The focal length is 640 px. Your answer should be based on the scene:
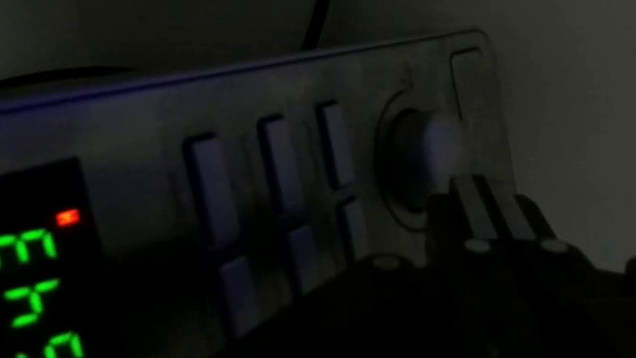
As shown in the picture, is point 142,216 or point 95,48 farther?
point 95,48

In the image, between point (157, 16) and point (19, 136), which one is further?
point (157, 16)

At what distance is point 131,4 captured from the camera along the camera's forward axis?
0.420m

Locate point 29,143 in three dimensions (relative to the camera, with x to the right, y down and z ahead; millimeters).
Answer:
(-50, -6, 113)

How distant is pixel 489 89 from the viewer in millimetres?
255

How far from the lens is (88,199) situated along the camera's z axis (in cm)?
12.1

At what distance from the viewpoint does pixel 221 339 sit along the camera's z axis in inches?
5.67

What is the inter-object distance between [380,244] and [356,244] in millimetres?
11

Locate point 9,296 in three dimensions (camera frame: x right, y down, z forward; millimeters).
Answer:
(-51, 19, 111)

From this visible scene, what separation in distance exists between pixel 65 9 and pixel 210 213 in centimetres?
37.1

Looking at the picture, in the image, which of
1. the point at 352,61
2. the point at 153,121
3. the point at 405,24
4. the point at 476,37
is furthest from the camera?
the point at 405,24

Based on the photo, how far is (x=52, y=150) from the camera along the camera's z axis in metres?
0.116

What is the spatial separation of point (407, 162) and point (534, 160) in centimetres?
10.2

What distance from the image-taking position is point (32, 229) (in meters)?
0.114

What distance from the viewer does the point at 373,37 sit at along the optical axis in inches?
12.22

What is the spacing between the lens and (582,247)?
0.880 feet

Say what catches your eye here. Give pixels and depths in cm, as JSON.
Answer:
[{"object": "display", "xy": [31, 310], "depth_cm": 11.4}, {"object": "buttons", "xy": [214, 188], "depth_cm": 14.3}, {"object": "knob", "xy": [414, 155], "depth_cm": 19.4}]

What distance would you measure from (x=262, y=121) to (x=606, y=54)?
158mm
